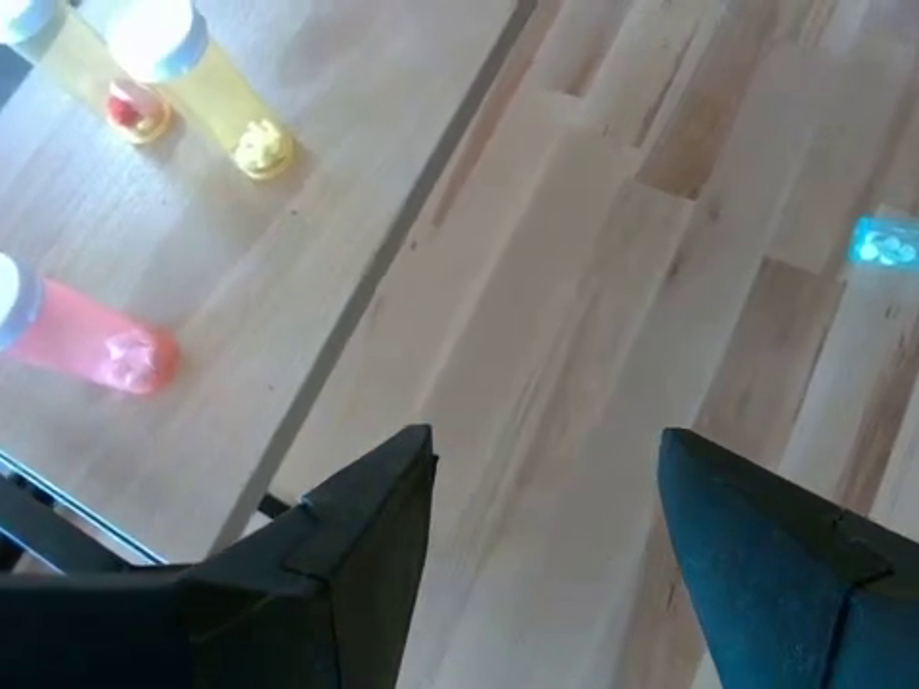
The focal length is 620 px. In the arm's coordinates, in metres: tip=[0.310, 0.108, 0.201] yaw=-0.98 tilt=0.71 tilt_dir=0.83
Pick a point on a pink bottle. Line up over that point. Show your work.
Pink bottle: at (2, 312)
Going straight down, the gripper lands at: (609, 530)
Offset right in the picture ≈ -0.138 m
Offset up in the picture ≈ 0.041 m
Picture right, in the arm's axes = (cos(yaw), sin(yaw)) = (cos(-0.98), sin(-0.98)) = (0.557, -0.830)
Picture up, in the arm's axes = (-sin(yaw), cos(yaw)) = (0.830, 0.557)
Move = offset right * picture right + offset up * picture up = -0.138 * (0.557, -0.830) + 0.041 * (0.830, 0.557) = (-0.043, 0.137) m
Target = tip + move = (0.310, 0.108) + (-0.043, 0.137) = (0.267, 0.245) m
Length of the move = sqrt((-0.043)^2 + 0.137^2) = 0.144 m
Lined up already (within 0.02 m)? 0.144 >= 0.02, so no
